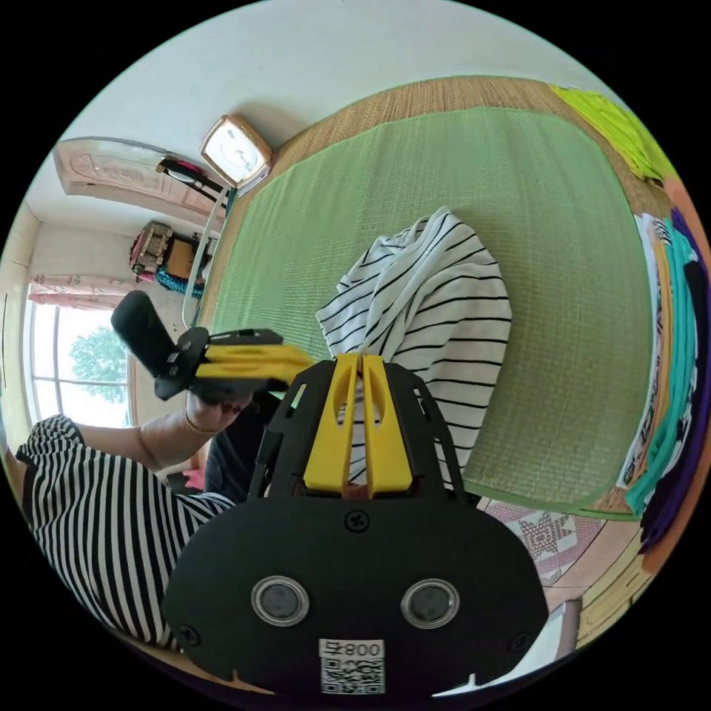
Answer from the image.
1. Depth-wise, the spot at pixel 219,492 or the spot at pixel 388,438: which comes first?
The spot at pixel 388,438.
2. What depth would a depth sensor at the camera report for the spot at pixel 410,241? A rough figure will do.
261mm.
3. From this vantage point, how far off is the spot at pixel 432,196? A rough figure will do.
269mm.
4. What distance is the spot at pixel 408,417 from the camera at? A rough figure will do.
80mm.
